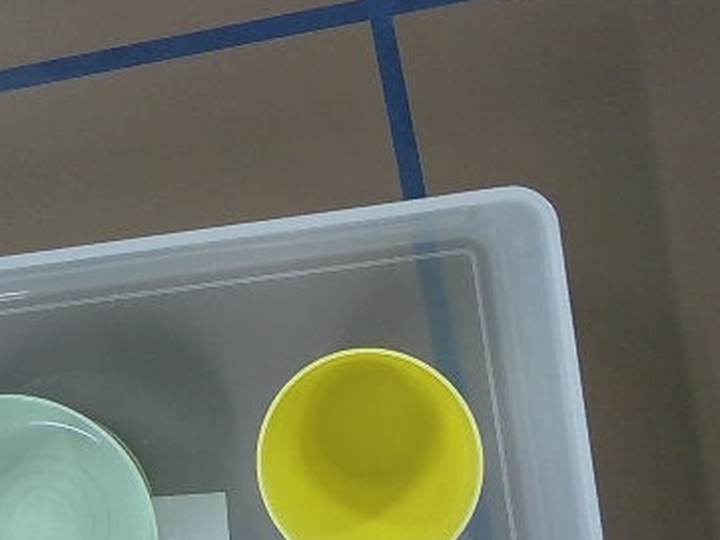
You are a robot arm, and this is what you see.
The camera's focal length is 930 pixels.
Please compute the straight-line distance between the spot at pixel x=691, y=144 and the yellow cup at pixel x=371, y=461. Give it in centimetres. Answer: 19.2cm
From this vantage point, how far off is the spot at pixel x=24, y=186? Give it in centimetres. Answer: 40.2cm
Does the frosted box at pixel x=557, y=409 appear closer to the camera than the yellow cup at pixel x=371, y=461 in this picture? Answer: yes
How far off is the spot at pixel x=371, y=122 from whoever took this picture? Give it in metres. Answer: 0.403m
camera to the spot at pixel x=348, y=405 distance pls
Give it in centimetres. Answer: 39.3cm
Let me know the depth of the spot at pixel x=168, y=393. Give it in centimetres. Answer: 40.0cm
